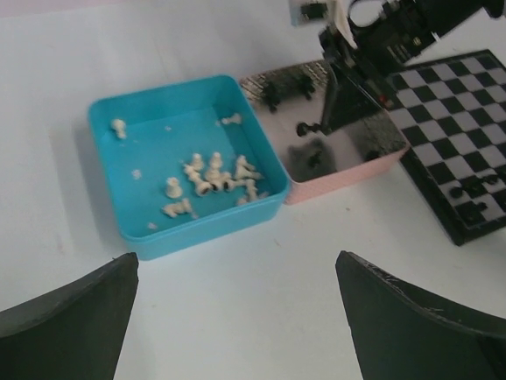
### As the camera sees it, how much left or right, up or down, and forward or back does the chessboard at column 457, row 117 need to travel to get to the blue tray at column 171, row 120?
1) left: 0.41 m; down: 0.02 m; back: 0.05 m
2) right: 0.41 m; down: 0.02 m; back: 0.05 m
1

### Is the blue tray at column 171, row 120 too wide to grasp if the fingers open to 0.4 m?
1) No
2) Yes
1

